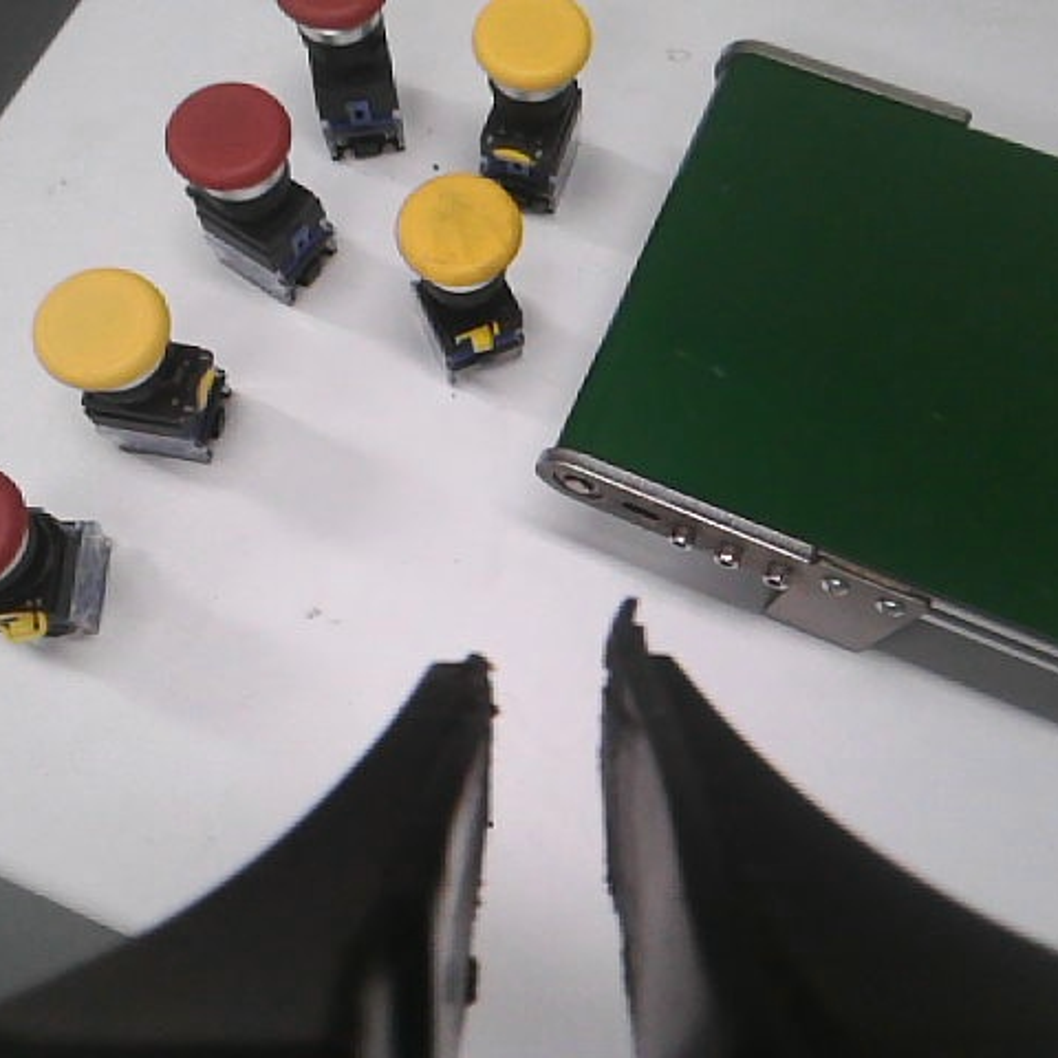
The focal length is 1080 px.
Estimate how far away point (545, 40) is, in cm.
34.4
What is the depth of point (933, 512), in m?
0.30
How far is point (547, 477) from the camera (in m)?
0.32
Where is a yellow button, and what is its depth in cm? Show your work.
Position in the image: (104, 320)
Edge pixels: (34, 330), (168, 330)
Size in pixels = 168 - 34 = 134 px
Real size ≈ 3.8 cm
Depth = focal length * real size / size in pixels = 1080 * 3.8 / 134 = 30.6 cm
